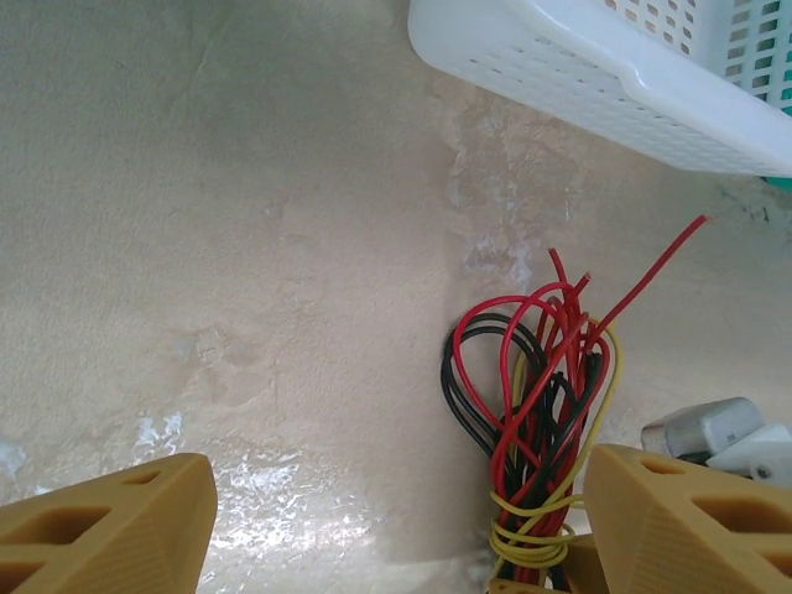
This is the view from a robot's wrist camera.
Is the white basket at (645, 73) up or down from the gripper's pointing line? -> Up.
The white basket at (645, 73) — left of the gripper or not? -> Nope.
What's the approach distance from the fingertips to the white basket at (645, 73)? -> 7.0 cm.
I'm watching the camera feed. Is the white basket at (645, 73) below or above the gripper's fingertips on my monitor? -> Above.
